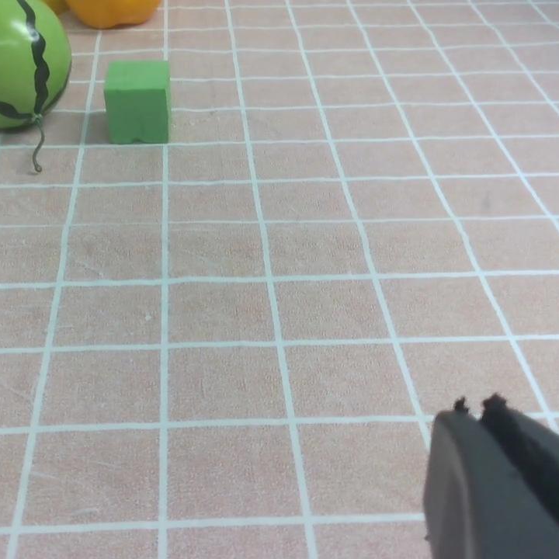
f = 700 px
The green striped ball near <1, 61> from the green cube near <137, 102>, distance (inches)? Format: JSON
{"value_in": 3.0}
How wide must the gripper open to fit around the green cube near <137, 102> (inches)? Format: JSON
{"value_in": 1.4}
